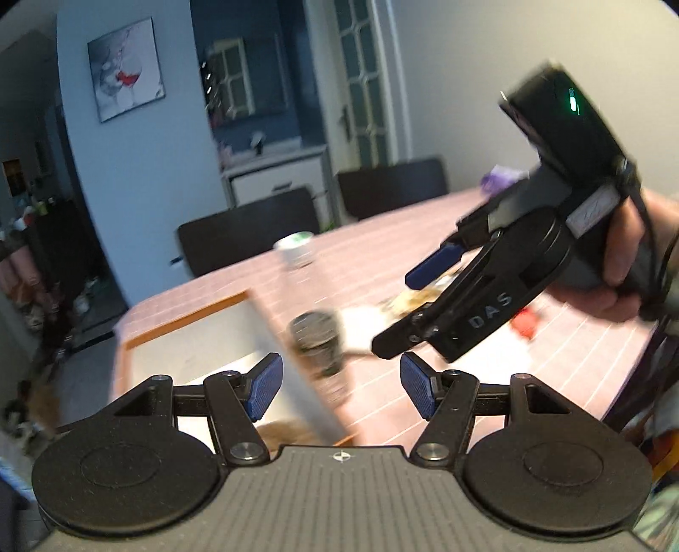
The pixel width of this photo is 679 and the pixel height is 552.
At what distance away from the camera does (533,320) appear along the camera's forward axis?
1.335ft

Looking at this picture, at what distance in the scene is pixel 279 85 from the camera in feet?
6.988

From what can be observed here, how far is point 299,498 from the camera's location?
0.155 ft

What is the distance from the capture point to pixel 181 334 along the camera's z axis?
0.388 m

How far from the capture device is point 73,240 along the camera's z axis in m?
2.287

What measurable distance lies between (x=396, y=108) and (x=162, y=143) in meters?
1.307

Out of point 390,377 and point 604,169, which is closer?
point 604,169

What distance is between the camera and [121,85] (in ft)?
3.902

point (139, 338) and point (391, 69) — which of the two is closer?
point (139, 338)

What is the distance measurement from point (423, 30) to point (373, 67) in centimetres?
55.6

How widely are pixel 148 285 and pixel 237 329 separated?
5.779 feet

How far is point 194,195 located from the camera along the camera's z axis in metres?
1.717

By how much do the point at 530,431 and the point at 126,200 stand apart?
204.0 cm

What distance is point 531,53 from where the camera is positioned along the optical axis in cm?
63.6

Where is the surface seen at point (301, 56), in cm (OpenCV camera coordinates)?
(-30.7, -161.3, 184.6)

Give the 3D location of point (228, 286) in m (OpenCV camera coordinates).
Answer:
(-0.264, 0.012, 0.687)

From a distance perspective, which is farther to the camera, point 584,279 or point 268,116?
point 268,116

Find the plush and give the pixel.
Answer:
(284,429)
